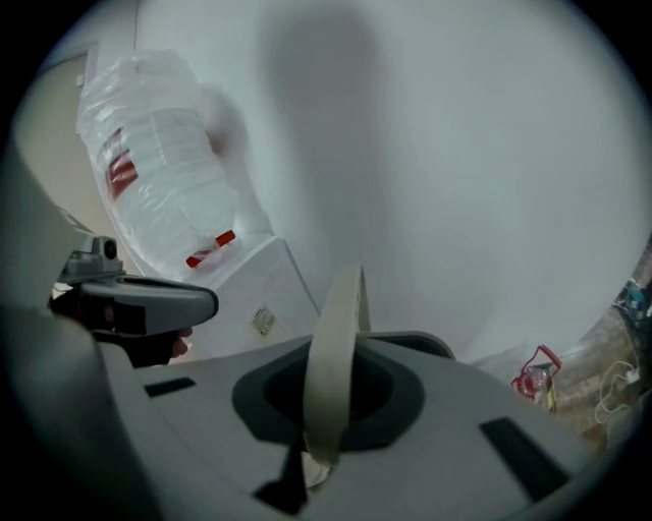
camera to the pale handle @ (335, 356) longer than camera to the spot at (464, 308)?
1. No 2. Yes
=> 1
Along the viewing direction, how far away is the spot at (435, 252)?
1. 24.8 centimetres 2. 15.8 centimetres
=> 1
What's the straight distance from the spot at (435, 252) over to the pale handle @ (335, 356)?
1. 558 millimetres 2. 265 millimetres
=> 2
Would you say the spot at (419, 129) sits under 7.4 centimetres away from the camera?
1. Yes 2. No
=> 2
